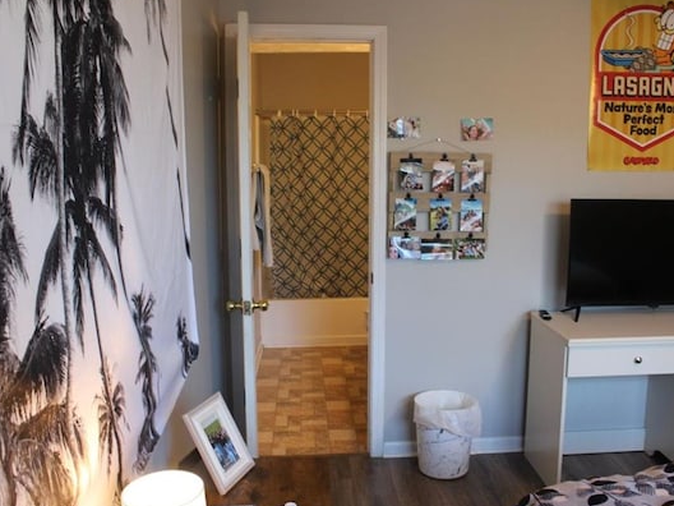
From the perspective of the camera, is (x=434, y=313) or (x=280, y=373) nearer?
(x=434, y=313)

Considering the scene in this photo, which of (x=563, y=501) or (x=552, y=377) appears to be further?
(x=552, y=377)

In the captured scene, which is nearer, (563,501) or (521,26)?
(563,501)

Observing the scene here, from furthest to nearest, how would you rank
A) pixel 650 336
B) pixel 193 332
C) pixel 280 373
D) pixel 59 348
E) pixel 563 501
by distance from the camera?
1. pixel 280 373
2. pixel 650 336
3. pixel 193 332
4. pixel 563 501
5. pixel 59 348

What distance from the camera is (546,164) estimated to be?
114 inches

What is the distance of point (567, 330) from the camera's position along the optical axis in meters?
2.65

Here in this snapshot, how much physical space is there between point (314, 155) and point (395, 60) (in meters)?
2.15

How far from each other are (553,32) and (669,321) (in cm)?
148

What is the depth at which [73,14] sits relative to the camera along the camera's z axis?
106 cm

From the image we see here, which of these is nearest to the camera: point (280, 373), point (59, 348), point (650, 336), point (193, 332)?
point (59, 348)

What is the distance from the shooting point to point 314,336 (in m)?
5.01

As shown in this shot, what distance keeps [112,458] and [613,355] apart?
6.98 ft

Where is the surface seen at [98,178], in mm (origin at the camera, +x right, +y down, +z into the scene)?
(-467, -146, 1181)

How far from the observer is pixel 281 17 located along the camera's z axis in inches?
109

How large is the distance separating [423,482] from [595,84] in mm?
2083

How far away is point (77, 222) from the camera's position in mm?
1064

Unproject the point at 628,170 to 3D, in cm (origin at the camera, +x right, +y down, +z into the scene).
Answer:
(146, -41, 291)

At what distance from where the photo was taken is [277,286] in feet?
16.5

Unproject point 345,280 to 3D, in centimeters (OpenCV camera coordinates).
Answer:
(7, 24, 507)

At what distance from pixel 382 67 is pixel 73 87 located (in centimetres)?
193

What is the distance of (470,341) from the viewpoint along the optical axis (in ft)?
9.88

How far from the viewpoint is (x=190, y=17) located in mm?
2257

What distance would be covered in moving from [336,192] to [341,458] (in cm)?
246
